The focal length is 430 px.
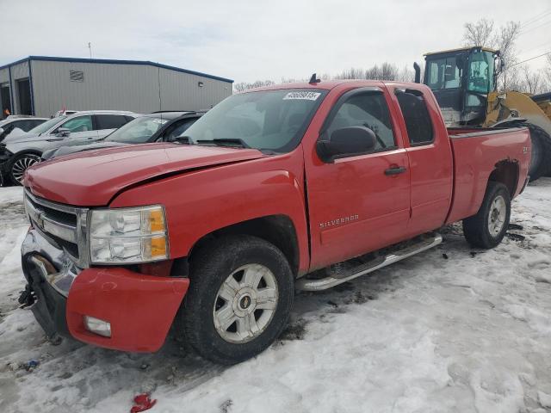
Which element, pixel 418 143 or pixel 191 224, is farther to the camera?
pixel 418 143

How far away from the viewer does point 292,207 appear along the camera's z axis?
2.87 metres

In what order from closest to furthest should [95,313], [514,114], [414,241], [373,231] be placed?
[95,313] → [373,231] → [414,241] → [514,114]

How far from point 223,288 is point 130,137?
5.66 metres

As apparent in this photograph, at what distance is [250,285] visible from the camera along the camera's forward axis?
278cm

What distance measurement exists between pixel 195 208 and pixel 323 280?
4.10 feet

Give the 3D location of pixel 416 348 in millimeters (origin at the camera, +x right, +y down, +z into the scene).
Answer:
(952, 958, 2926)

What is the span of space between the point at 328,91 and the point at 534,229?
4145 mm

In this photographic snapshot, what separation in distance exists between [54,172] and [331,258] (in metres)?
2.00

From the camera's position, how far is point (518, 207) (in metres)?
7.32

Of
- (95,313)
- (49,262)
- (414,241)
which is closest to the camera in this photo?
(95,313)

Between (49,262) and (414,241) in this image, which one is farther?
(414,241)

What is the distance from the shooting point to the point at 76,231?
7.76 ft

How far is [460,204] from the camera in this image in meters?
4.44

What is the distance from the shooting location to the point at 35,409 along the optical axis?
2365 millimetres

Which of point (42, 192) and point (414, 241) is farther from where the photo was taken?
point (414, 241)

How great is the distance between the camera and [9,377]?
264 centimetres

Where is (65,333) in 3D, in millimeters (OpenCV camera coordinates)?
(-1178, 711, 2422)

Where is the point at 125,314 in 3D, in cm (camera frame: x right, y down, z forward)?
(-79, 57, 228)

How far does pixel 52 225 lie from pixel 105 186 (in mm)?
570

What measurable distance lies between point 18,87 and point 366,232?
2899 cm

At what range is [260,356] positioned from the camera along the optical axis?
2.85 m

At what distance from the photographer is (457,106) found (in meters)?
11.3
